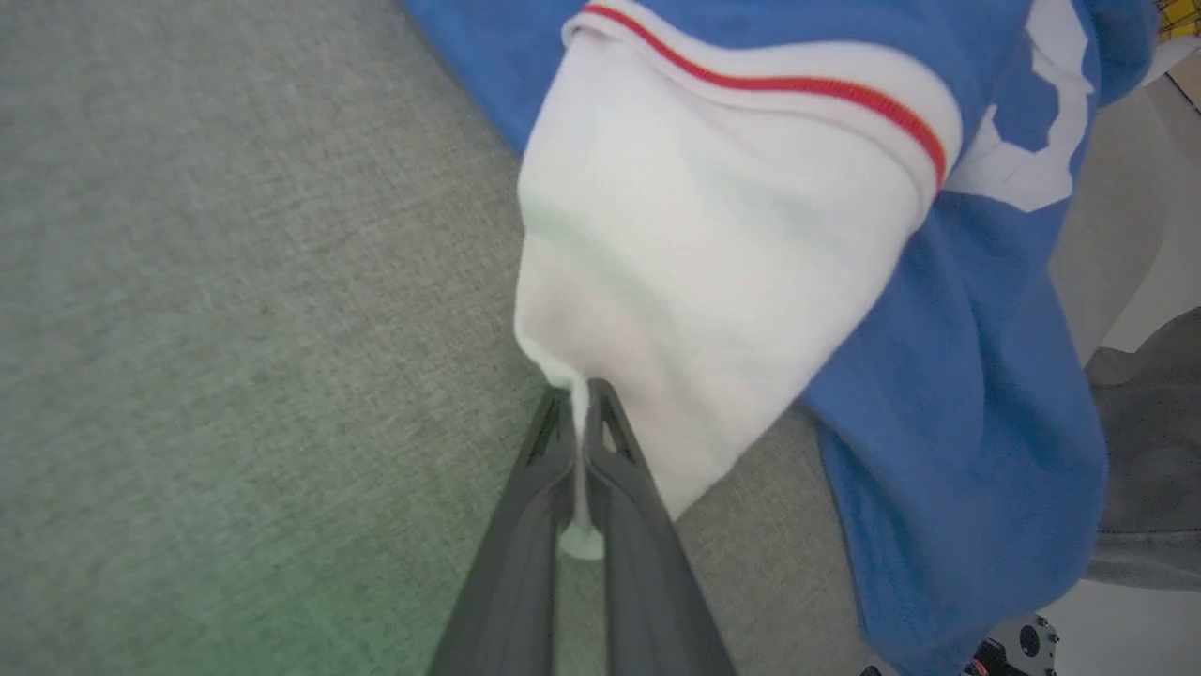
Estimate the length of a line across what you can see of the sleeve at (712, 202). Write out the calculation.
True span ≈ 8.9 cm
Endpoints: (543, 103), (874, 298)
Span in the image = √((874 - 543)² + (298 - 103)²) = 384 px
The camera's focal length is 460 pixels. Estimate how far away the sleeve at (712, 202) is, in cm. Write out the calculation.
Distance from the camera = focal length · true span / span in the image = 460 · 8.9 / 384 = 10.7 cm
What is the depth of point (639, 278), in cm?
10.4
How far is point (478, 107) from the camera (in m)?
0.12
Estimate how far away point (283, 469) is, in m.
0.09
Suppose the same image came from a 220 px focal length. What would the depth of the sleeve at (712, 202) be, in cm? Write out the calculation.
Distance from the camera = focal length · true span / span in the image = 220 · 8.9 / 384 = 5.1 cm
